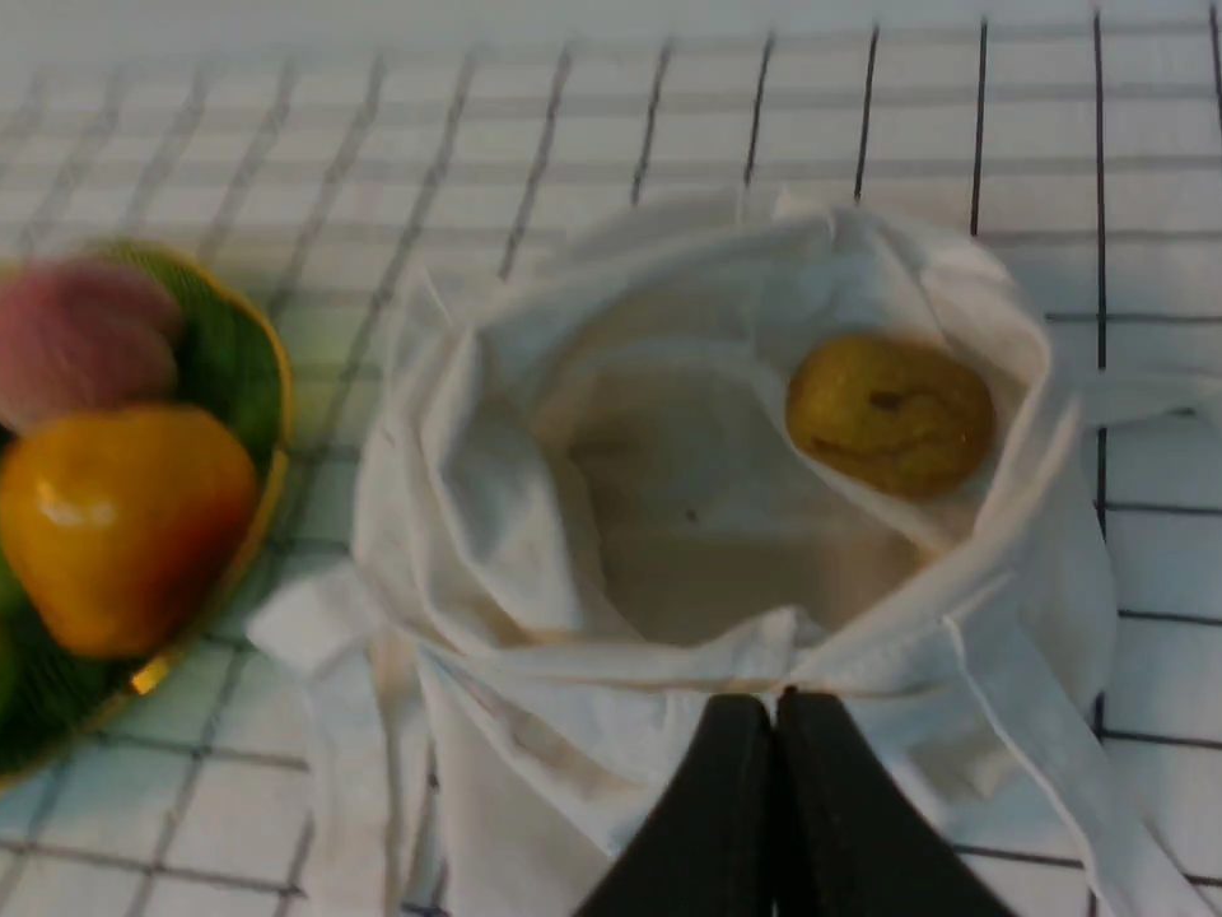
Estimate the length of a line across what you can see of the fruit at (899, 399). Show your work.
Real size ≈ 5.2 cm
Endpoints: (859, 482), (926, 344)
Apparent size = sqrt((926 - 859)^2 + (482 - 344)^2) = 153 px
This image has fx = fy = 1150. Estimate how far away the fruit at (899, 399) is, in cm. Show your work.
Depth = focal length * real size / apparent size = 1150 * 5.2 / 153 = 39.1 cm
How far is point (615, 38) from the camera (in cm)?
57.4
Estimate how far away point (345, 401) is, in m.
0.48
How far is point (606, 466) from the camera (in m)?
0.42
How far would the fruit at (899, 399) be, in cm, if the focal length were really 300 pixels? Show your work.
Depth = focal length * real size / apparent size = 300 * 5.2 / 153 = 10.2 cm
